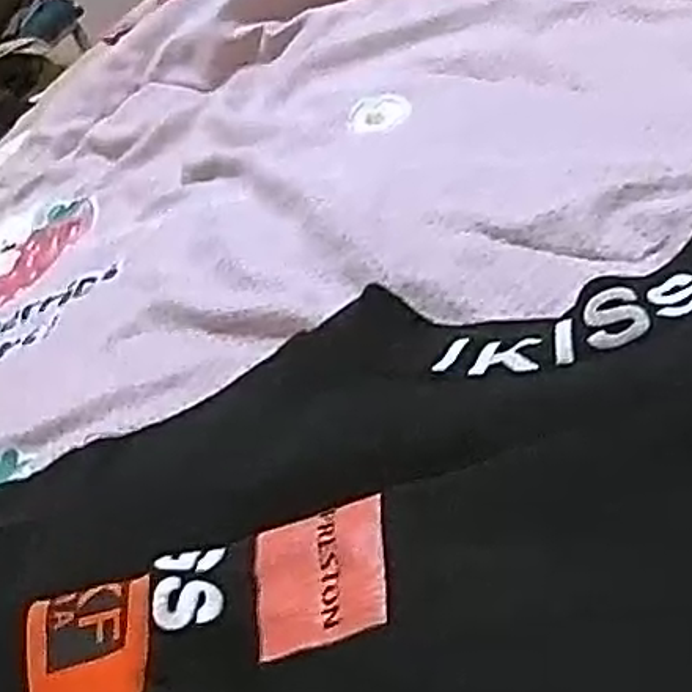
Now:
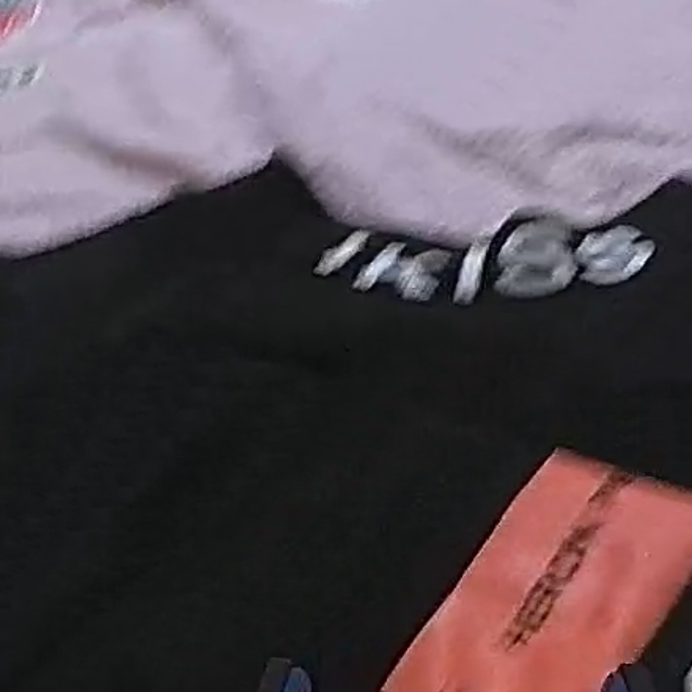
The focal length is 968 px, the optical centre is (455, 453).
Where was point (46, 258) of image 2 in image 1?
[184, 425]
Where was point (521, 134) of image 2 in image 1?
[570, 211]
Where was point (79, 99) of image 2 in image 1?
[166, 282]
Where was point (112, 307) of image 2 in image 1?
[265, 450]
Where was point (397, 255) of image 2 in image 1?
[497, 343]
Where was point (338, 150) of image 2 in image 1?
[417, 267]
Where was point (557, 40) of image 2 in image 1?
[575, 118]
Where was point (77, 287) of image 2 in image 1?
[228, 441]
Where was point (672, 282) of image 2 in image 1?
out of view
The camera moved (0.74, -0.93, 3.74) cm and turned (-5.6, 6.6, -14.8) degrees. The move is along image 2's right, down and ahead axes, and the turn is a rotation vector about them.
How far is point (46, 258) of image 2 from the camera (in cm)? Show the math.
Same point in image 1: (184, 425)
Lens distortion: too large to triangulate
Depth by eye ~ 29.1 cm
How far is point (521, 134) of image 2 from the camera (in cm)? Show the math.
Same point in image 1: (570, 211)
Lens distortion: too large to triangulate
Depth by eye ~ 32.3 cm
